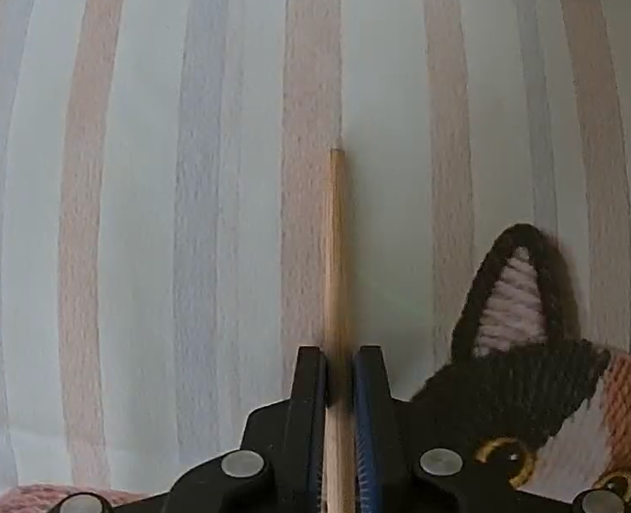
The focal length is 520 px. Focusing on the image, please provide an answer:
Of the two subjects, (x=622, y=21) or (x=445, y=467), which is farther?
(x=622, y=21)

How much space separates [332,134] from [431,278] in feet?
0.15

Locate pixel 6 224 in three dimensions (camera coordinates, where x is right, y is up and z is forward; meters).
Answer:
(-0.093, 0.008, 0.136)

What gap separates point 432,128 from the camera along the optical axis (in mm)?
131

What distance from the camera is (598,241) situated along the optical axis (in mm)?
127

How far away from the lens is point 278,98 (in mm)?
133

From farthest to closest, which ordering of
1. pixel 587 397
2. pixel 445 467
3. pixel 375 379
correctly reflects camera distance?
pixel 587 397 > pixel 375 379 > pixel 445 467

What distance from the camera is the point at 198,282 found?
13.3cm

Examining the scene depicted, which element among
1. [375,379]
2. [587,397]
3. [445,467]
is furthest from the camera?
[587,397]

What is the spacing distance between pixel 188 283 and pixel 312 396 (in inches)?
1.95

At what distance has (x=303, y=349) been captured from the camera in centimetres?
12.1

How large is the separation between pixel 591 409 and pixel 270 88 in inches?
4.89

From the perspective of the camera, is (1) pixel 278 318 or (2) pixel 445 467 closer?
(2) pixel 445 467

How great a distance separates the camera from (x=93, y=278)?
0.13 m

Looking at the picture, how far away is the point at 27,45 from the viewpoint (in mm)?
138

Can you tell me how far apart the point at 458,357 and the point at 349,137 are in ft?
0.21

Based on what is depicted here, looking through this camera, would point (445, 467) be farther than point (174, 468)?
No

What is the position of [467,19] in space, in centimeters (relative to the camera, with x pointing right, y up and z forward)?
(4.2, 6.6, 13.1)

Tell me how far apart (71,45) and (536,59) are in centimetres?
13.7

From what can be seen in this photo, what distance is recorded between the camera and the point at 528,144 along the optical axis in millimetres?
129

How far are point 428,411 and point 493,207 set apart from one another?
55 mm

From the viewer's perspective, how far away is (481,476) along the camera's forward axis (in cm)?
7.1

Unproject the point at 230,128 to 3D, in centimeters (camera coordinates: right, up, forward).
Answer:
(-2.2, 3.3, 13.4)
